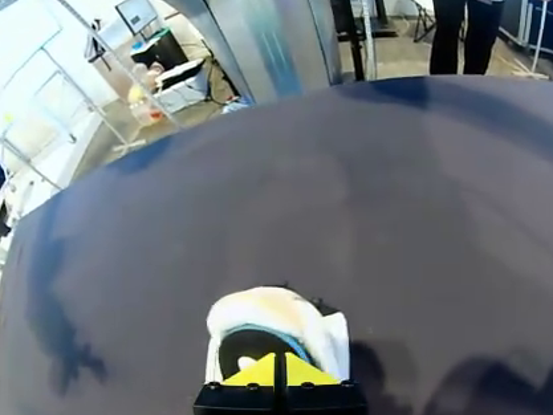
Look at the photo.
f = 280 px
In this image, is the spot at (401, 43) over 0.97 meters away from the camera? yes
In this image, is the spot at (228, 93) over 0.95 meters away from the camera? yes
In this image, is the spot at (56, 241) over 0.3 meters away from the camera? yes
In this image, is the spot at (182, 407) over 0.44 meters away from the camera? no
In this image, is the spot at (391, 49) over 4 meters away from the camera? no
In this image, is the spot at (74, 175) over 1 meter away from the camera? yes
